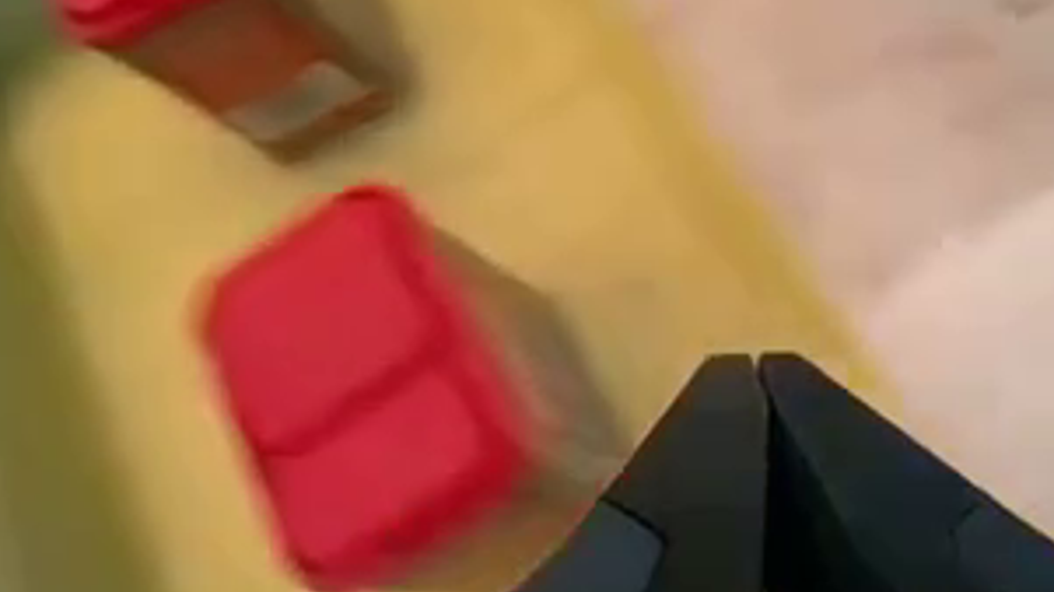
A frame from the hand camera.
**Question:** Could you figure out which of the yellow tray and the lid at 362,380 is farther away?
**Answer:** yellow tray

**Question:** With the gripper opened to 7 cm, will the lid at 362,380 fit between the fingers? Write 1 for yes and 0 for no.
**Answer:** 1

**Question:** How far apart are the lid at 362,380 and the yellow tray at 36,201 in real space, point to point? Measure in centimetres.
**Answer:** 18.6

